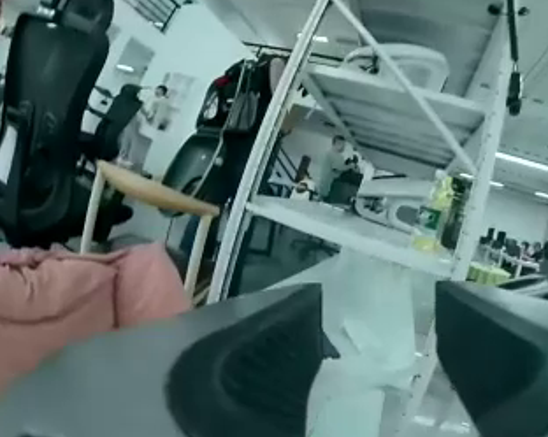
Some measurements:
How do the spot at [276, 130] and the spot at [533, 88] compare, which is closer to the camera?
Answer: That's the spot at [276, 130].
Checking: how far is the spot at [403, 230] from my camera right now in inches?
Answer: Depth: 41.0 inches.
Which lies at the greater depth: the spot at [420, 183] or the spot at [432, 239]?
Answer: The spot at [420, 183] is the more distant one.
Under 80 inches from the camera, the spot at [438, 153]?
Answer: Yes.
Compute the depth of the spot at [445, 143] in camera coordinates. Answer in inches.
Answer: Approximately 34.9 inches.
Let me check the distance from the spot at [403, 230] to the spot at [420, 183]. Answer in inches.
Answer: The distance is about 9.1 inches.
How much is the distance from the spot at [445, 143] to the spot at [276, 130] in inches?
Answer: Estimated: 27.5 inches.
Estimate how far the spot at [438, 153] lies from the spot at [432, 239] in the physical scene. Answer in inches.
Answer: Approximately 25.0 inches.
